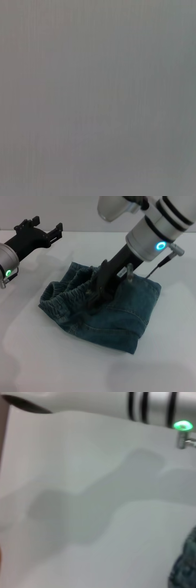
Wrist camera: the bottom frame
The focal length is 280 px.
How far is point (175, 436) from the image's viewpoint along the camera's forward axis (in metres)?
0.430

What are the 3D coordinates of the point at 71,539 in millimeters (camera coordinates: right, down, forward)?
(-35, 65, 372)

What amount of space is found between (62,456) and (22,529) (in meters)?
0.135

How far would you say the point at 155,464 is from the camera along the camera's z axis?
408 millimetres

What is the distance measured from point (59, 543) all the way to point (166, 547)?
0.455 ft

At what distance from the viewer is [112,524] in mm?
370

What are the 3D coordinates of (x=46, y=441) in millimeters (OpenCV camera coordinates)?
(-89, -84, 499)

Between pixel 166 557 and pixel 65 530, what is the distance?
139 millimetres

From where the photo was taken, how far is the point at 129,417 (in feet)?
0.746

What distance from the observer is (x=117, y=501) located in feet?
1.272

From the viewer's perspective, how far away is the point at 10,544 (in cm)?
39.4

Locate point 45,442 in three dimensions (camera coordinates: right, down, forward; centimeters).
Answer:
(-9.0, -8.3, 49.7)

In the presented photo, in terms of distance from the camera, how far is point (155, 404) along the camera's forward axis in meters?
0.209

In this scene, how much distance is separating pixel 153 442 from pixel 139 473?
61 mm

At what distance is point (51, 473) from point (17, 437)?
0.405 ft

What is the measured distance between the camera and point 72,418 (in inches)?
20.28

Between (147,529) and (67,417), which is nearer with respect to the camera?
(147,529)

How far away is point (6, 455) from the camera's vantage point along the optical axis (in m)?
0.504

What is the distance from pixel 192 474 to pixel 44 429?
0.277 meters
